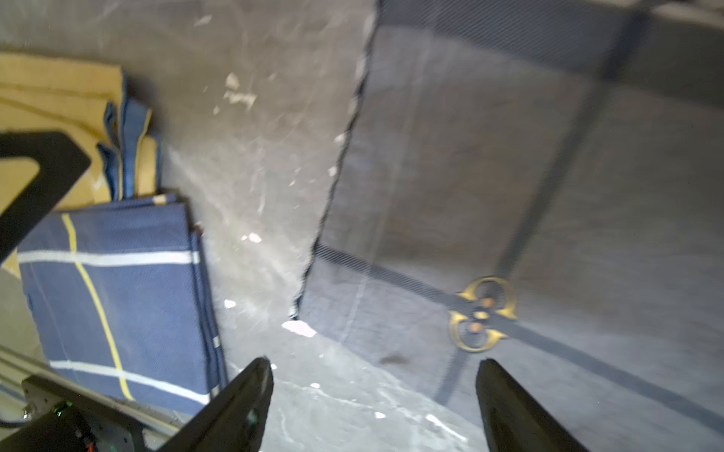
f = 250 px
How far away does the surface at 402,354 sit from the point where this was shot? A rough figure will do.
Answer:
About 16cm
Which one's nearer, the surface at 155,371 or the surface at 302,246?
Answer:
The surface at 302,246
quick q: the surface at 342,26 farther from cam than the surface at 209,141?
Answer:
No
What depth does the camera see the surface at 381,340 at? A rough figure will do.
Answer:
About 17cm
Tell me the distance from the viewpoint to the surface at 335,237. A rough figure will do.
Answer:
About 16cm
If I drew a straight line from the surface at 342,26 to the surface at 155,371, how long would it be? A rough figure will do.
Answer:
About 28cm
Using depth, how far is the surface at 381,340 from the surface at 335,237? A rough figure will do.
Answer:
About 7cm
